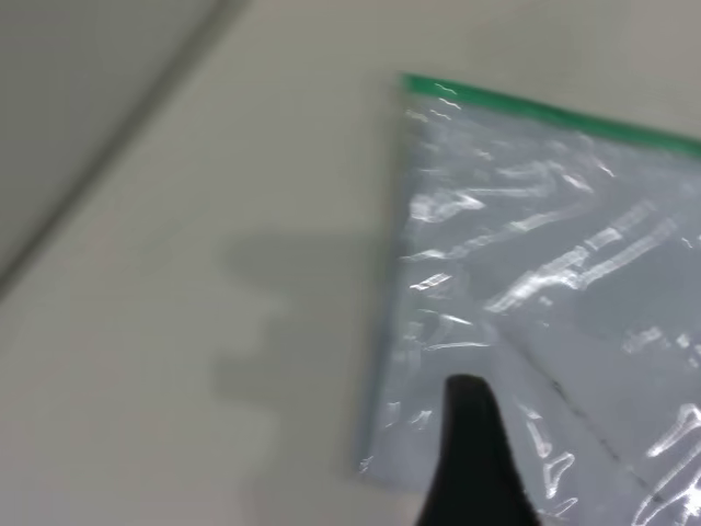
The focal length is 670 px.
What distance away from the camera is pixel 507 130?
40.0 centimetres

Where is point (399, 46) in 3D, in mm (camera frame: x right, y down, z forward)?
(24, -133, 398)

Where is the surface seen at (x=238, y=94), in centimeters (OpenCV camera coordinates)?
(-7.0, -10.3, 39.4)

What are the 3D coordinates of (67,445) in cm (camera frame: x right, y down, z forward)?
(-16.8, 10.1, 39.2)

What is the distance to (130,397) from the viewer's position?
1.289ft

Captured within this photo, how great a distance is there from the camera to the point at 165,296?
39.3cm

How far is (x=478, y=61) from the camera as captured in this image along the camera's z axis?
400mm

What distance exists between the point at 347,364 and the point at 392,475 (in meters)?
0.071

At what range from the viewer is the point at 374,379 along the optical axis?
39.9 cm

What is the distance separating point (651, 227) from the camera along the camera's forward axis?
403mm

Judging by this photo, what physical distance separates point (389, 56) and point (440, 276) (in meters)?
0.134

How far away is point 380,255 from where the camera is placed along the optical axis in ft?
1.302

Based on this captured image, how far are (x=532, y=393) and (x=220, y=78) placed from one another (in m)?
0.260

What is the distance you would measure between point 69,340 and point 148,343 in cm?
4.5

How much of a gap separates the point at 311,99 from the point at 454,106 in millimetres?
84

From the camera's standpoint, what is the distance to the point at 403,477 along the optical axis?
399 millimetres

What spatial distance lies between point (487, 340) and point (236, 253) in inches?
6.17

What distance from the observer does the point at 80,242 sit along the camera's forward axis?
39.1 centimetres
